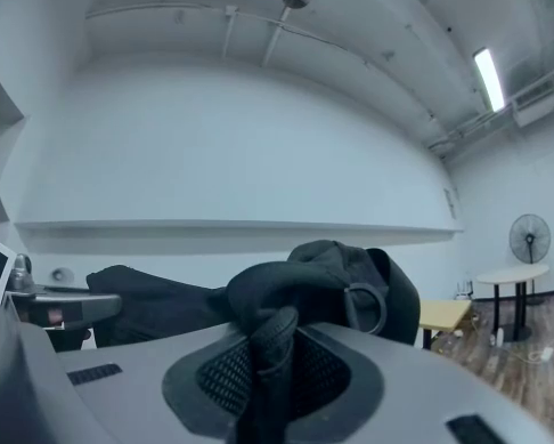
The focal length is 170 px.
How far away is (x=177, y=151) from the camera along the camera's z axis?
0.820 meters

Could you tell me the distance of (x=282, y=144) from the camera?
1085 mm

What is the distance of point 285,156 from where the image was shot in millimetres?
1065

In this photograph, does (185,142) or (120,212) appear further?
(185,142)

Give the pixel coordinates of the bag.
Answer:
(309, 279)

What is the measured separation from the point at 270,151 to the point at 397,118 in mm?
2171

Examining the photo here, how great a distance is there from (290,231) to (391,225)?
0.908 m

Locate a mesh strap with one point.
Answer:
(251, 427)

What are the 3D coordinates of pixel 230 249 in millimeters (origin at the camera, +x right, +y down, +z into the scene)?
(-256, 150, 924)

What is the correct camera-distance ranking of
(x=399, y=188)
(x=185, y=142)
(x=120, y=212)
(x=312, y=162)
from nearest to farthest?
(x=120, y=212) < (x=185, y=142) < (x=312, y=162) < (x=399, y=188)

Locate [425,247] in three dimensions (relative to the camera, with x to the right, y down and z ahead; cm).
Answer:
(181.2, 27.6, 169.2)

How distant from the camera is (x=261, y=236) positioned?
39.66 inches

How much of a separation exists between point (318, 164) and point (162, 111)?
1067 mm

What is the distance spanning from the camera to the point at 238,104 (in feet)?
3.475

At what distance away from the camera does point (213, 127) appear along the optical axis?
36.94 inches

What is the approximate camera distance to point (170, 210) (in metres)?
0.733

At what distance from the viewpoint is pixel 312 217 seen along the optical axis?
100.8 centimetres

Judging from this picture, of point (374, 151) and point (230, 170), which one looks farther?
point (374, 151)

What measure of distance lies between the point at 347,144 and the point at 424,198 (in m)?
1.321
